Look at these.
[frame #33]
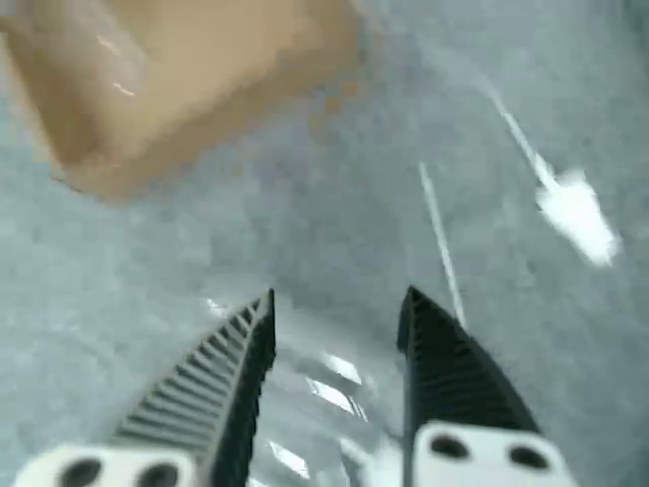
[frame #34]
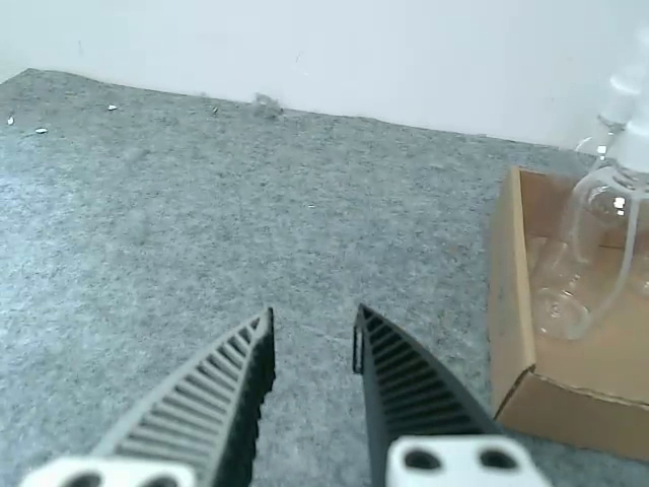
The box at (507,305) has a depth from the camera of 24 cm.
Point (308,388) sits 24 cm from the camera.
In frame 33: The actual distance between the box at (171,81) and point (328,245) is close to 14 cm.
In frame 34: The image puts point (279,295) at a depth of 29 cm.
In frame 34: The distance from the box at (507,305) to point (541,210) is 12 cm.
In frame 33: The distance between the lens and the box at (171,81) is 28 cm.
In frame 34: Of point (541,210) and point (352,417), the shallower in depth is point (352,417).
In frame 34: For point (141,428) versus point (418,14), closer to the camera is point (141,428).
